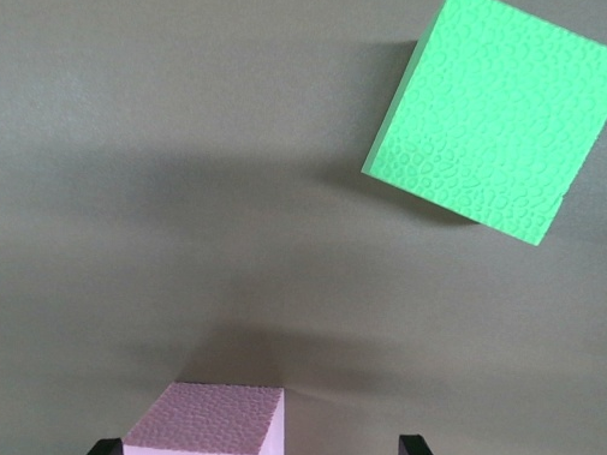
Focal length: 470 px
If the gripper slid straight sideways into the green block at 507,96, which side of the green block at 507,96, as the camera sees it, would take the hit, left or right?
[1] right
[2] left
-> [2] left
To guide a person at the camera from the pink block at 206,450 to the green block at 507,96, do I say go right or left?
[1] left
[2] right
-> [2] right
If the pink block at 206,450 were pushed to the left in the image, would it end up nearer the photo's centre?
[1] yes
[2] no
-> [2] no
